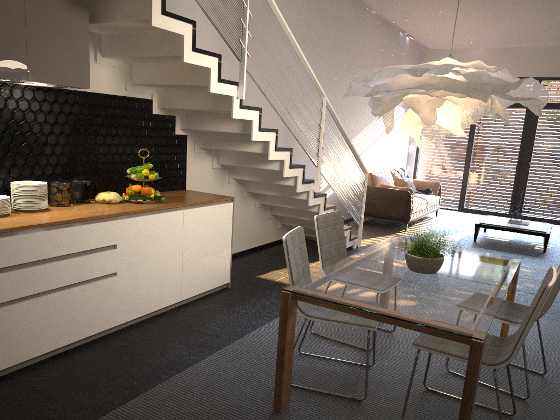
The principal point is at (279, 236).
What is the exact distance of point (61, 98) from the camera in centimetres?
350

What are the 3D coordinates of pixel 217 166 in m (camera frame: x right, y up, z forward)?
(-0.67, 0.75, 5.17)

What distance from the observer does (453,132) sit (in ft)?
9.02

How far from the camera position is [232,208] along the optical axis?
4.53 metres

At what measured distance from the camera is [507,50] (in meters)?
9.90

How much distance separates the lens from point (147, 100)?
4197 millimetres

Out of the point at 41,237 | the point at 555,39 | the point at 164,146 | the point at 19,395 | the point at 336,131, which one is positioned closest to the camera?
the point at 19,395

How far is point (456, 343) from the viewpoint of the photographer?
8.65ft

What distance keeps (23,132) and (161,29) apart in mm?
1179

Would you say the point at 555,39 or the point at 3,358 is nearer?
the point at 3,358

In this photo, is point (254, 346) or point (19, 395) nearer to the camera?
point (19, 395)

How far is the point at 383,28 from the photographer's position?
8.62 metres

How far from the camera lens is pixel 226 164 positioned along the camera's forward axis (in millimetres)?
5096

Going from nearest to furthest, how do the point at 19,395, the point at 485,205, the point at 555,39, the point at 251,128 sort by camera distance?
the point at 19,395
the point at 251,128
the point at 555,39
the point at 485,205

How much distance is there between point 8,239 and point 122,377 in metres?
1.04

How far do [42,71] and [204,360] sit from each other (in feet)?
6.86

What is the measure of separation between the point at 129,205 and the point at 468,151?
8.89m

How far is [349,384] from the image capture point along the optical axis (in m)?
3.01

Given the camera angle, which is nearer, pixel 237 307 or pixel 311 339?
pixel 311 339

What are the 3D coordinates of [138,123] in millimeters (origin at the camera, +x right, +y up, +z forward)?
(-1217, 972, 4152)

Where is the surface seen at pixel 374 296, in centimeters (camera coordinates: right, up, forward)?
(49, -31, 250)

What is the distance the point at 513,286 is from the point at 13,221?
133 inches

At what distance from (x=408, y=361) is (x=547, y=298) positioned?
3.28 ft
